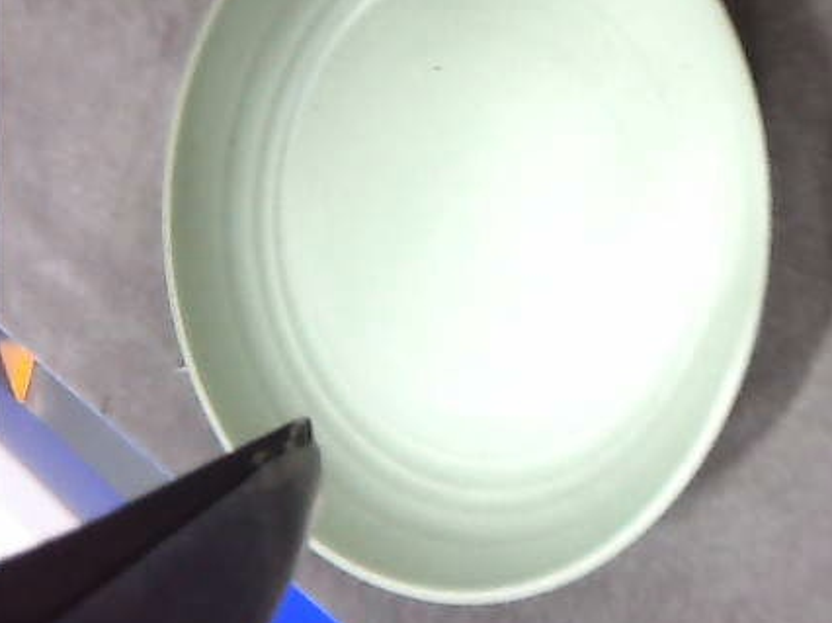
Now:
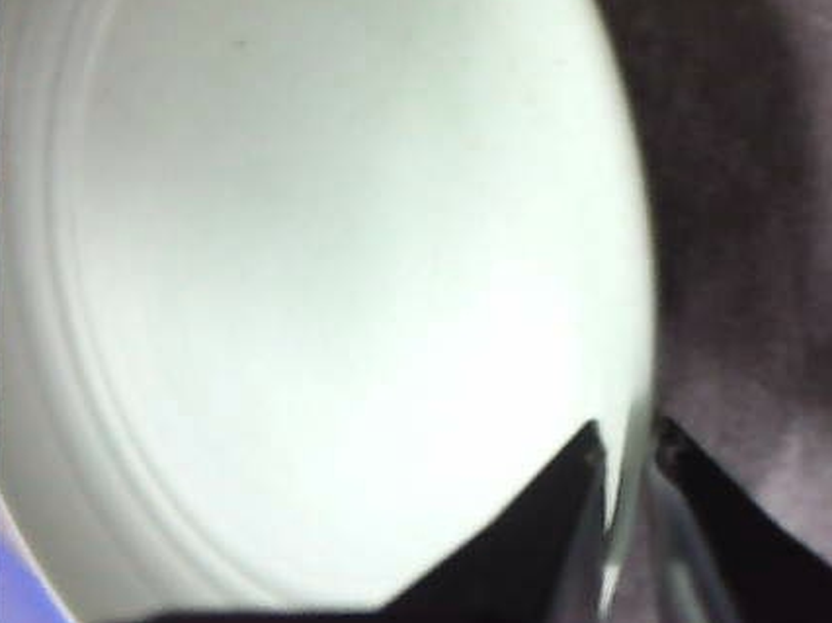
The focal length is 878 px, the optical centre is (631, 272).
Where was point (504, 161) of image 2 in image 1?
[619, 130]
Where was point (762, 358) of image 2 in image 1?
[796, 247]
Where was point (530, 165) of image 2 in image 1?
[637, 131]
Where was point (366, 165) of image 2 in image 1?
[518, 141]
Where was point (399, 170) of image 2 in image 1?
[542, 143]
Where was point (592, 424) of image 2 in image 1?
moved
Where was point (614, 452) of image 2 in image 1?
moved
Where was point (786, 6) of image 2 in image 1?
[805, 21]
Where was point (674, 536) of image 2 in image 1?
on the gripper
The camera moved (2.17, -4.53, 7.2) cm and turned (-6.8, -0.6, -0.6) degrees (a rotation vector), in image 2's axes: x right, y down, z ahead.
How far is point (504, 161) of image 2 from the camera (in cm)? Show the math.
Same point in image 1: (619, 130)
Lens distortion: small
Without the rotation = (619, 130) rotated by (6.8, 0.6, 0.6) degrees = (630, 20)
Shift in y = 20 - 161 = -141 px
Pixels from centre = 20 - 272 = -252 px
Depth = (focal length * move down - pixels from centre * move ahead) / shift = (878 * (-4.53) - (-252) * 7.2) / (-141) = (-3977.34 - (-1814.4)) / (-141) = -2162.94 / (-141) = 15.3 cm
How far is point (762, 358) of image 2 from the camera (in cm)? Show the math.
Same point in image 1: (796, 247)
Lens distortion: small
Without the rotation = (796, 247) rotated by (6.8, 0.6, 0.6) degrees = (808, 144)
Shift in y = 144 - 358 = -214 px
Pixels from centre = 144 - 272 = -128 px
Depth = (focal length * move down - pixels from centre * move ahead) / shift = (878 * (-4.53) - (-128) * 7.2) / (-214) = (-3977.34 - (-921.6)) / (-214) = -3055.74 / (-214) = 14.3 cm
